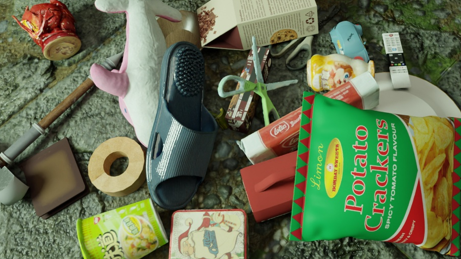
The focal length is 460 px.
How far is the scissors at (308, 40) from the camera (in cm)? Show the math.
Edge pixels: (271, 54), (340, 9)
True span across the line of sight ≈ 15.0 cm
Span in pixels = sqrt((340 - 271)^2 + (54 - 9)^2) = 82 px
Depth = focal length * true span / span in pixels = 460 * 15.0 / 82 = 84.1 cm
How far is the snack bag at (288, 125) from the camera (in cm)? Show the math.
Edge pixels: (246, 156), (378, 85)
True span across the line of sight ≈ 23.0 cm
Span in pixels = sqrt((378 - 246)^2 + (156 - 85)^2) = 150 px
Depth = focal length * true span / span in pixels = 460 * 23.0 / 150 = 70.5 cm
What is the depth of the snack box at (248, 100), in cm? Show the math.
Edge pixels: (265, 46), (234, 131)
True span across the line of sight ≈ 15.2 cm
Span in pixels = sqrt((265 - 234)^2 + (131 - 46)^2) = 90 px
Depth = focal length * true span / span in pixels = 460 * 15.2 / 90 = 77.7 cm
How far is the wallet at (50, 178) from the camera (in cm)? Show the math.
Edge pixels: (40, 150), (64, 208)
True span across the line of sight ≈ 10.3 cm
Span in pixels = sqrt((64 - 40)^2 + (208 - 150)^2) = 63 px
Depth = focal length * true span / span in pixels = 460 * 10.3 / 63 = 75.2 cm
